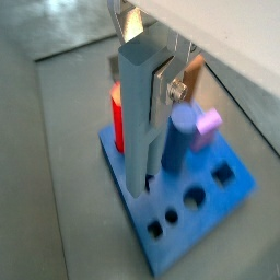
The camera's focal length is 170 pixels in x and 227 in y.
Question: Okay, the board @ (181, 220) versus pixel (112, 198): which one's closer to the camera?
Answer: the board @ (181, 220)

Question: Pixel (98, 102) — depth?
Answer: 46.5 cm

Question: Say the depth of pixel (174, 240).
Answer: 27.3 cm

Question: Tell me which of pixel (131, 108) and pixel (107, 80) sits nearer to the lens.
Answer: pixel (131, 108)

